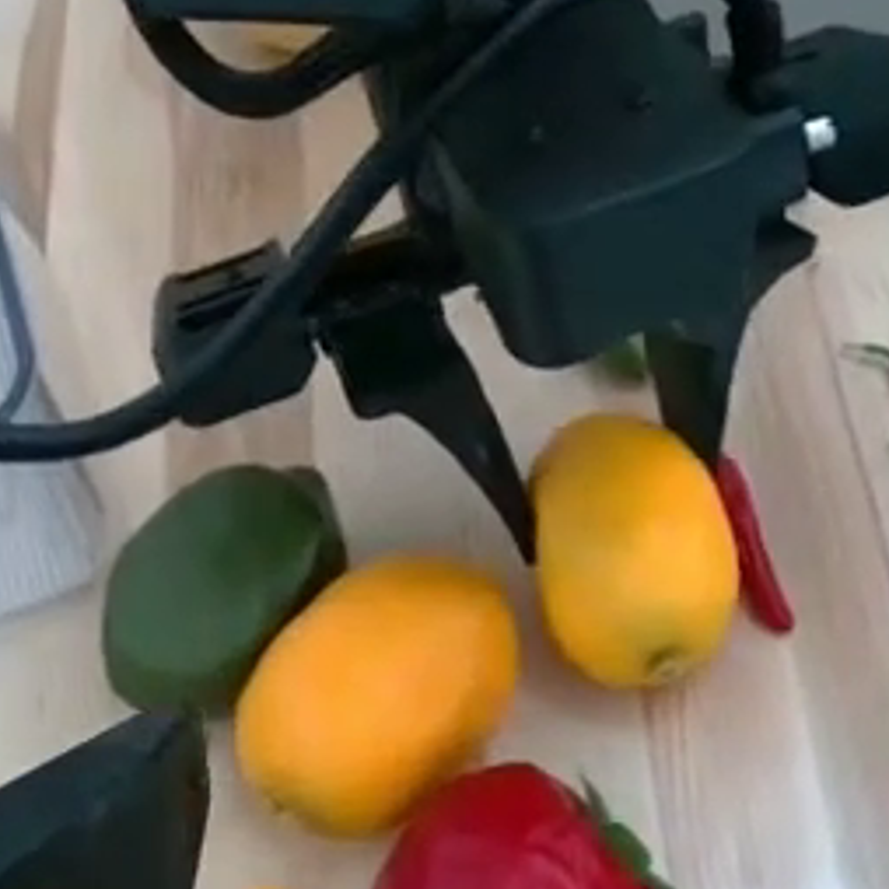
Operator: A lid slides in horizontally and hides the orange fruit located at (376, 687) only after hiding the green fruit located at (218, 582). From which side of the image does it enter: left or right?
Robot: Left
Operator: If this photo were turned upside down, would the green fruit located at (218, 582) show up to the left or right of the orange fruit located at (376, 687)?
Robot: Right
